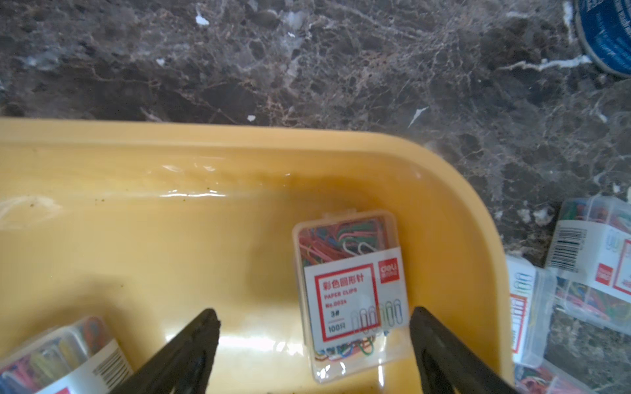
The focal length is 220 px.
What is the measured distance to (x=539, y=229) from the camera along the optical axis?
0.151 meters

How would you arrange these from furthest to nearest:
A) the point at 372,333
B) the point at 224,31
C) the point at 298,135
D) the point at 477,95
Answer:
the point at 477,95, the point at 224,31, the point at 372,333, the point at 298,135

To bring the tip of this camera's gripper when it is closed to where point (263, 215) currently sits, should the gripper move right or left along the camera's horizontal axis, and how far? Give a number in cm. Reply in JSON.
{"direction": "left", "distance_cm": 2.9}

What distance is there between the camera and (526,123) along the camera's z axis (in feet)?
0.494

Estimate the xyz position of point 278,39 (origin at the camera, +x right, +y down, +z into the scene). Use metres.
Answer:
(-0.021, -0.085, 0.129)

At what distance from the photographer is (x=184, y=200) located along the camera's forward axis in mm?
116

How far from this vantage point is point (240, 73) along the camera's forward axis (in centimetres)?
12.6

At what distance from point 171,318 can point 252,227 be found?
0.060 metres

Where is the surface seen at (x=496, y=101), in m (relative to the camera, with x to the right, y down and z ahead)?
(0.122, -0.059, 0.148)

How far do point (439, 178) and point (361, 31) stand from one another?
4.30 inches

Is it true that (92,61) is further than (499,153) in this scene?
No

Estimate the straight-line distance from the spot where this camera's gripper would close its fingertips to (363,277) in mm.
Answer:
28

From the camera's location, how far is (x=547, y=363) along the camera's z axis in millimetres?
133

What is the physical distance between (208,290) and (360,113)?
12.7 cm

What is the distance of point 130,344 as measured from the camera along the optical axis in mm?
112

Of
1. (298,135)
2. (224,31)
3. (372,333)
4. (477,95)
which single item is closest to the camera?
(298,135)

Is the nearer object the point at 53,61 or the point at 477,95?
the point at 53,61

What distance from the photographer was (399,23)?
139 mm

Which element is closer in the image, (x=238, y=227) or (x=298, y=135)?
(x=298, y=135)

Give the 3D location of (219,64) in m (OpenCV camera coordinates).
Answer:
(-0.053, -0.069, 0.124)

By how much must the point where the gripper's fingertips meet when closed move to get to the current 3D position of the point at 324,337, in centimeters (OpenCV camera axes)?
(0.4, 0.8, 0.3)

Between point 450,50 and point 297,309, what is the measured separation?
0.178 metres

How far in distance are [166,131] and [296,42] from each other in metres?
0.102

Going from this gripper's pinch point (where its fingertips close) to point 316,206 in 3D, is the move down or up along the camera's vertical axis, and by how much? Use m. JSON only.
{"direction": "up", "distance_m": 0.045}

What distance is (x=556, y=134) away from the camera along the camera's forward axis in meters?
0.153

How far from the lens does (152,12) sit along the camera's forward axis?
0.120 m

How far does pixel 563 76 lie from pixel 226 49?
227 millimetres
